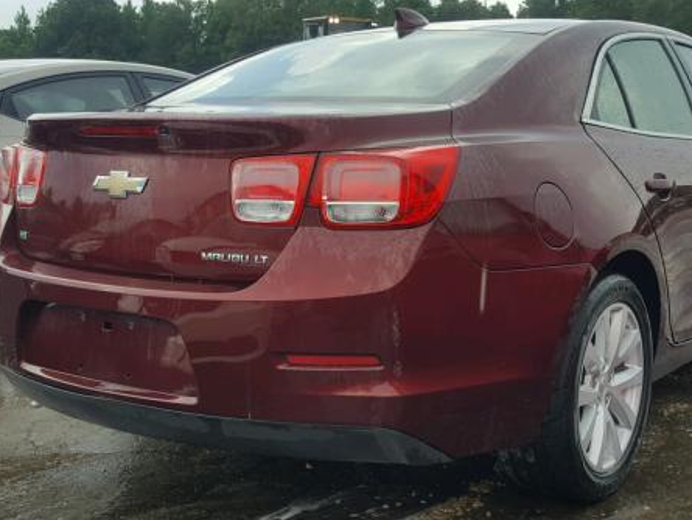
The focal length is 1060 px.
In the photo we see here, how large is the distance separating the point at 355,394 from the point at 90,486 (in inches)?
52.9

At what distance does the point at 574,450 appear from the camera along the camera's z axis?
3.07 m

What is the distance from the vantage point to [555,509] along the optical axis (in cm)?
323

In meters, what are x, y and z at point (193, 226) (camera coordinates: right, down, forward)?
(-0.40, -0.09, 2.80)

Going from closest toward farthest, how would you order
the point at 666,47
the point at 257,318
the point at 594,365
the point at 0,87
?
1. the point at 257,318
2. the point at 594,365
3. the point at 666,47
4. the point at 0,87

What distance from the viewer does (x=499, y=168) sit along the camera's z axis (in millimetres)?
2860

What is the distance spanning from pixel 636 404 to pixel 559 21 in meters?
1.38

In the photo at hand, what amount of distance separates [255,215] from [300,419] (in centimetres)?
53

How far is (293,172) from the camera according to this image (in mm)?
2709

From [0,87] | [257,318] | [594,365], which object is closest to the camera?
[257,318]

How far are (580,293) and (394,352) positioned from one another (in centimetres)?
69

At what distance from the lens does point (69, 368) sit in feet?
10.1

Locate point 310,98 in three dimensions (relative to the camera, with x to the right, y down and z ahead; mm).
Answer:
(-113, -509, 3348)

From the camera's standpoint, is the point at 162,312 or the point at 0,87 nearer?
the point at 162,312

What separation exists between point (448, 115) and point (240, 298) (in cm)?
76

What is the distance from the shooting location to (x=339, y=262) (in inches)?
104

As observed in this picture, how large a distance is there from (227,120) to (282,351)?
63cm

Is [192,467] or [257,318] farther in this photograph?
[192,467]

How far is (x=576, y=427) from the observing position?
121 inches

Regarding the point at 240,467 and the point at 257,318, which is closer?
the point at 257,318

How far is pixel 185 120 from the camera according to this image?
285cm

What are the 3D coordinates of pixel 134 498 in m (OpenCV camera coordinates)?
(-0.68, 0.77, 3.45)

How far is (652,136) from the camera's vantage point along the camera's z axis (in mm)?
3717
